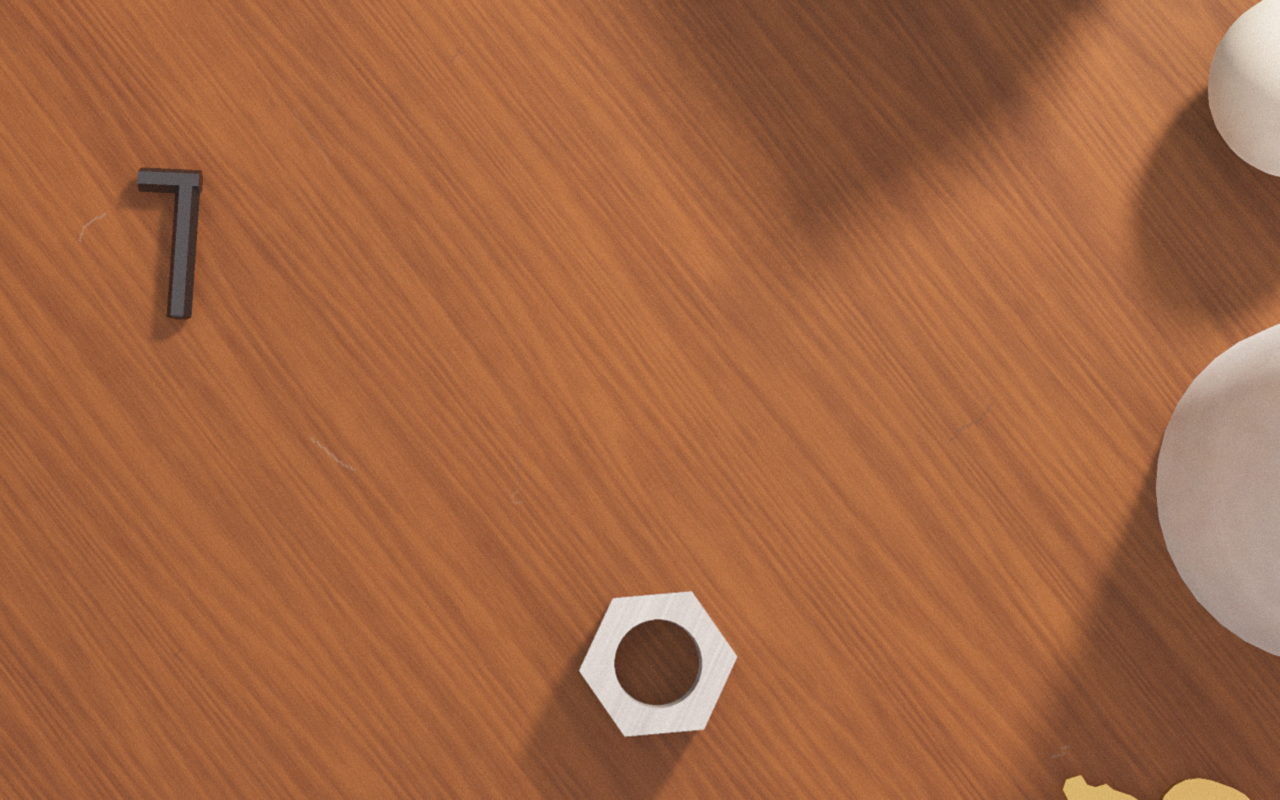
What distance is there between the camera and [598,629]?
492 mm

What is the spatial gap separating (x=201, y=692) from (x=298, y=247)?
0.11 meters

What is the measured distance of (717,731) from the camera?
19.73 inches

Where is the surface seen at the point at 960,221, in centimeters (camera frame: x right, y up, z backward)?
(7.9, 4.4, -51.6)

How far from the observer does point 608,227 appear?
0.51 metres

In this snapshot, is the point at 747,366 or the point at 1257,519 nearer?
the point at 1257,519

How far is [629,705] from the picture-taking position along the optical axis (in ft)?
1.59

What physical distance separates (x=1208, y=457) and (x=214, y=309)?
238 mm

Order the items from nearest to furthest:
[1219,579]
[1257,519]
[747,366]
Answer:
1. [1257,519]
2. [1219,579]
3. [747,366]

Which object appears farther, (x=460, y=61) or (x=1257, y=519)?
(x=460, y=61)

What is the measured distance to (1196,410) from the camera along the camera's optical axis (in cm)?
48.9

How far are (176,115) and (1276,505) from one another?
276mm

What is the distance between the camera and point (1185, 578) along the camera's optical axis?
0.50 meters

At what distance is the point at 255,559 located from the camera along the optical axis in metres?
0.50

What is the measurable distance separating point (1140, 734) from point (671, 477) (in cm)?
12.9

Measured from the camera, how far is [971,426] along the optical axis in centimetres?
51.0

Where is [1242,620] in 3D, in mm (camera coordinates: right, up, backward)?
(141, -52, -486)
